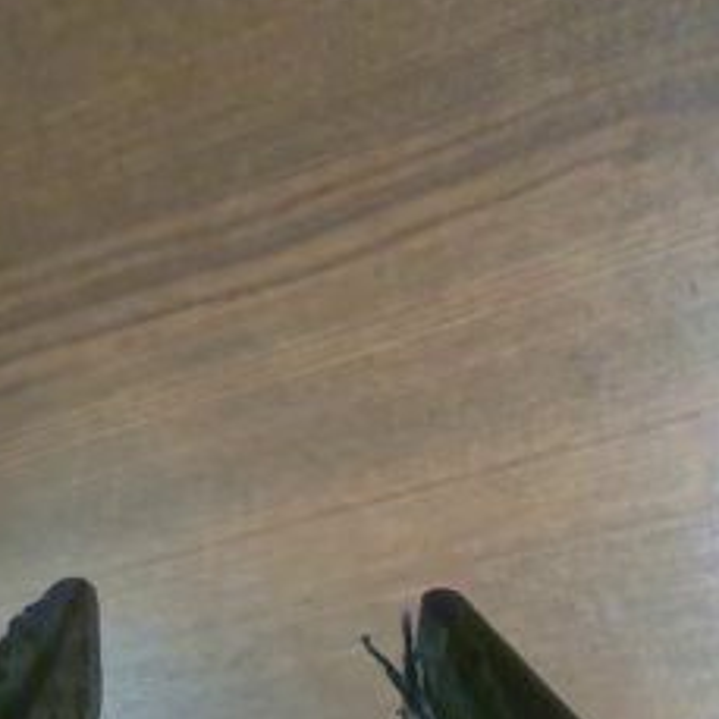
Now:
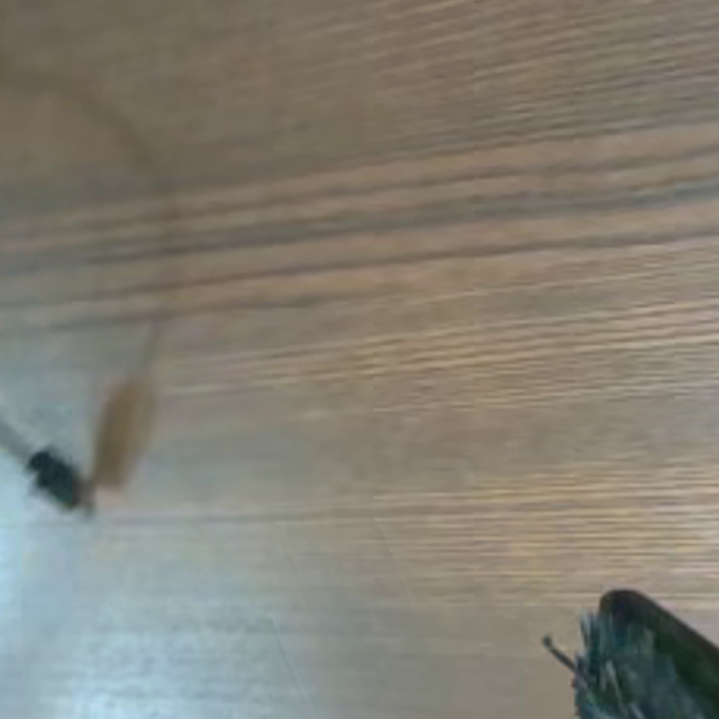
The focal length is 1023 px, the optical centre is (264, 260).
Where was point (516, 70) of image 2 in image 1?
[135, 158]
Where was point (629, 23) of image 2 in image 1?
[215, 104]
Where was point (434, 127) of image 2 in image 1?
[80, 217]
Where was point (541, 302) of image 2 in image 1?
[202, 354]
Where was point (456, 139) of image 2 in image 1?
[101, 225]
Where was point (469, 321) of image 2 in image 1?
[147, 382]
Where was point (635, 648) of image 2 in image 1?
on the gripper
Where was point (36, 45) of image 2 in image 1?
out of view
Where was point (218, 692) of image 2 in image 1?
out of view
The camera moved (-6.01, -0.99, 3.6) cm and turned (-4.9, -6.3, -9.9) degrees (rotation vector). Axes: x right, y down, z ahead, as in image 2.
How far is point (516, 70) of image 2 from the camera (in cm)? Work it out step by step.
Same point in image 1: (135, 158)
Lens distortion: small
With the camera's turn undone = (135, 158) rotated by (4.9, 6.3, 9.9) degrees = (274, 59)
Shift in x = 274 − 516 = -242 px
Pixels from centre = 274 − 264 = 10 px
Depth = (focal length × move right − pixels from centre × move ahead) / shift = (1023 × (-6.01) − 10 × 3.6) / (-242) = (-6148.23 − 36) / (-242) = -6184.23 / (-242) = 25.6 cm
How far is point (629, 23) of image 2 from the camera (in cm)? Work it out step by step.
Same point in image 1: (215, 104)
Lens distortion: small
With the camera's turn undone = (215, 104) rotated by (4.9, 6.3, 9.9) degrees = (363, 16)
Shift in x = 363 − 629 = -266 px
Pixels from centre = 363 − 264 = 99 px
Depth = (focal length × move right − pixels from centre × move ahead) / shift = (1023 × (-6.01) − 99 × 3.6) / (-266) = (-6148.23 − 356.4) / (-266) = -6504.63 / (-266) = 24.5 cm
